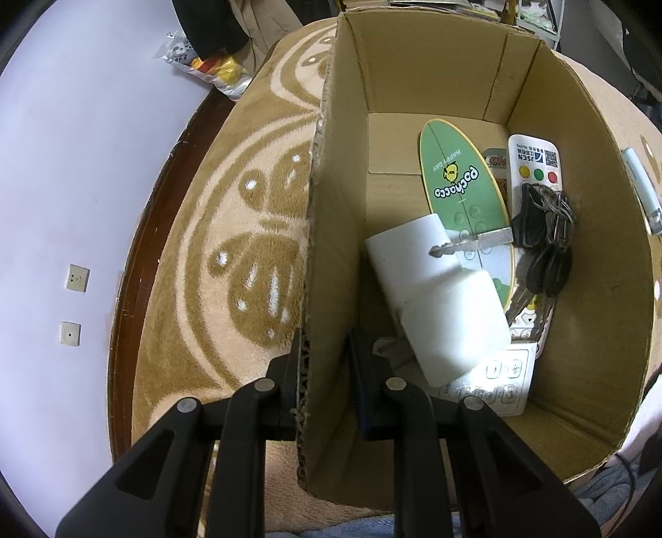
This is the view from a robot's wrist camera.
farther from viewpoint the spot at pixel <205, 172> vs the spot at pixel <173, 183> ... The spot at pixel <173, 183>.
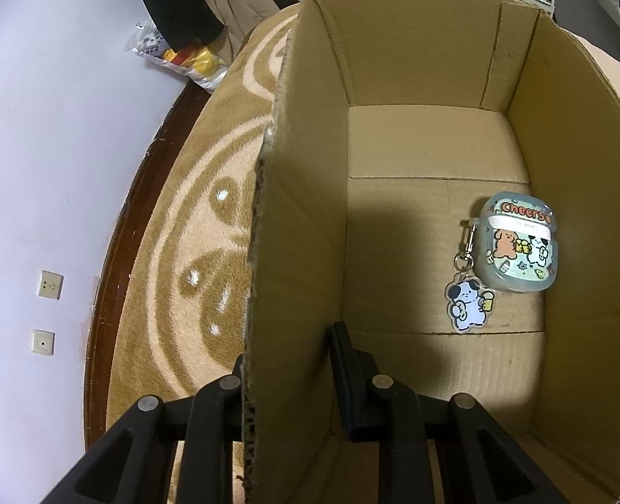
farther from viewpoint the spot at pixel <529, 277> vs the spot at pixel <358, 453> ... The spot at pixel <358, 453>.
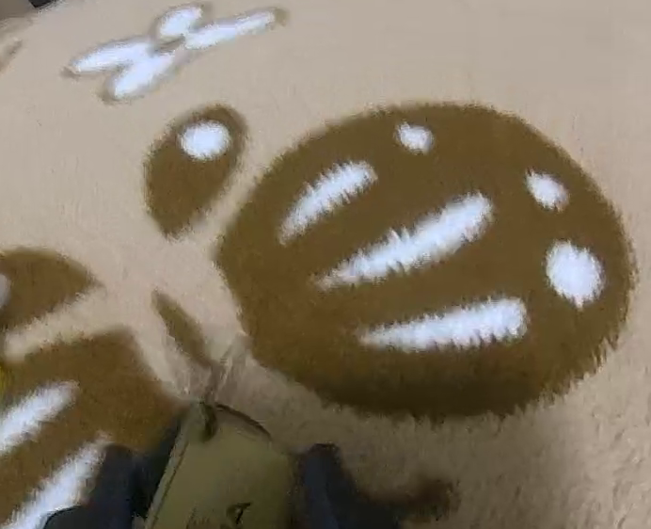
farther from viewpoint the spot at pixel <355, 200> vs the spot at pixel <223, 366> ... The spot at pixel <355, 200>.
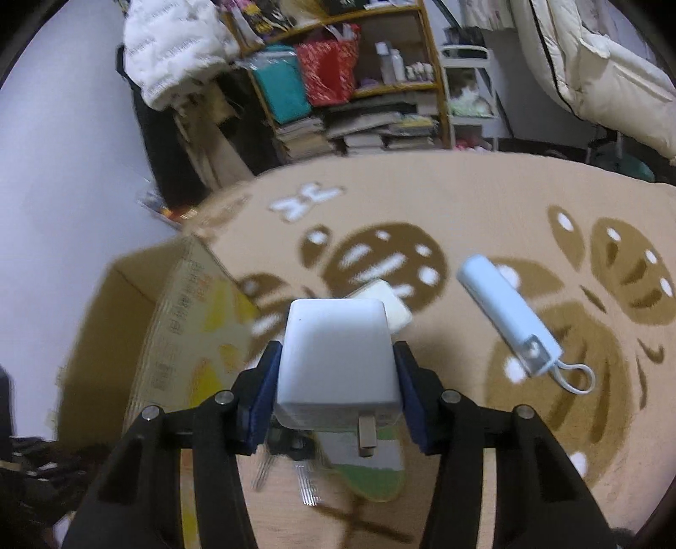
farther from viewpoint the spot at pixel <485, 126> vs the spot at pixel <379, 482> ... The spot at pixel <485, 126>.
